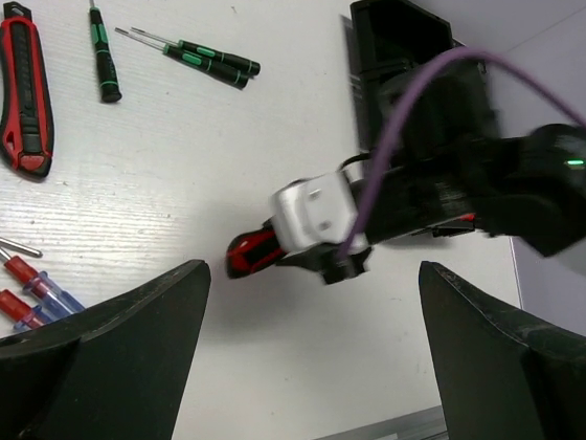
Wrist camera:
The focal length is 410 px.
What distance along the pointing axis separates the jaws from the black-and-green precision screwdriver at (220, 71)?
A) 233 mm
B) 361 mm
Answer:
B
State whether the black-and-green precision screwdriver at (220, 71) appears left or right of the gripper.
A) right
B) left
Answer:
B
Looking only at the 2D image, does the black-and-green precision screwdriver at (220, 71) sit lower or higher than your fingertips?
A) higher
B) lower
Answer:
A
